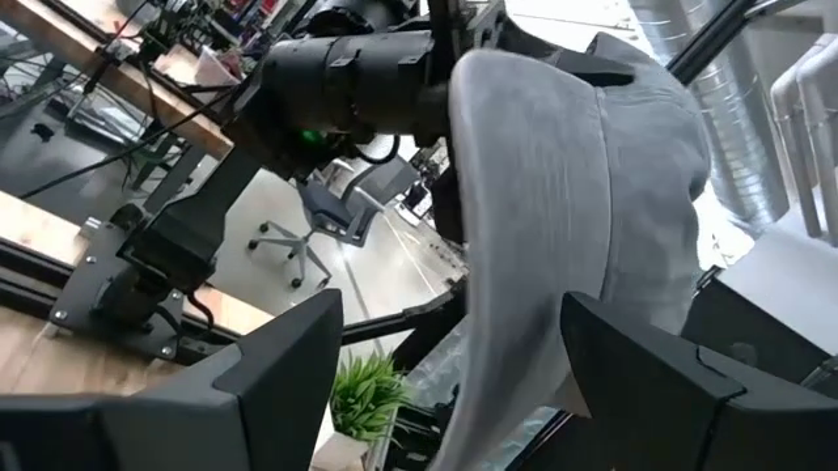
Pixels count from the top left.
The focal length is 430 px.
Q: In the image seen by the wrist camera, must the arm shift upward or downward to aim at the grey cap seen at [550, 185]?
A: I'd say up.
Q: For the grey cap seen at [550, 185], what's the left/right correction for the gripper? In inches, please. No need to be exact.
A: It comes to 1 inch to the right.
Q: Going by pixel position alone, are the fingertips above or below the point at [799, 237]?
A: In the image, the fingertips are below the point at [799, 237].
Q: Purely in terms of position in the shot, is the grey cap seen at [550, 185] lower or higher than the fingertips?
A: The grey cap seen at [550, 185] is higher in the shot.
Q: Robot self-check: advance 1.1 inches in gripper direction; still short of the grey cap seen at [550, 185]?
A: Nope.
